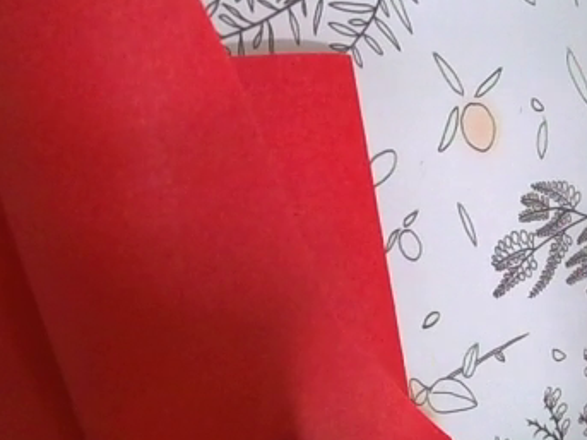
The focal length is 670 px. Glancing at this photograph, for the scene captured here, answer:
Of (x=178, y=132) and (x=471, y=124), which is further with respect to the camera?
(x=471, y=124)

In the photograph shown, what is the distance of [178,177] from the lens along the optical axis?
83 mm

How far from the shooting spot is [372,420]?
9.9cm

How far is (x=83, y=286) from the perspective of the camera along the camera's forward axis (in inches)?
3.05

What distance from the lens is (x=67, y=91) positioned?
0.251 feet

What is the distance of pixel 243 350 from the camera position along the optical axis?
0.286ft

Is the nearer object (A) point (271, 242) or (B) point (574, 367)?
(A) point (271, 242)

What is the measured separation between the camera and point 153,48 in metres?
0.08

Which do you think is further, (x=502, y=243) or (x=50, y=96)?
(x=502, y=243)

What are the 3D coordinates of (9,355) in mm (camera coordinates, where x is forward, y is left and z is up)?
(76, 33, -15)

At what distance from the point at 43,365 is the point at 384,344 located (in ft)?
0.17

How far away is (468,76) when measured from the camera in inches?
4.88

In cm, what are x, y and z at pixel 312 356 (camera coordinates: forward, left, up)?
(9.3, -0.3, -1.9)

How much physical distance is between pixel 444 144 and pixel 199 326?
0.06 metres

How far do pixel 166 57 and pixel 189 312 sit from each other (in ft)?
0.10

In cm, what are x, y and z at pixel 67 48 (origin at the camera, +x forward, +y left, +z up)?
(7.7, 2.6, 1.9)

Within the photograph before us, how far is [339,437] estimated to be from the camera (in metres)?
0.10

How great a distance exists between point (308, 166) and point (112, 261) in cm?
3.3

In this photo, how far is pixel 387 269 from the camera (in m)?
0.11
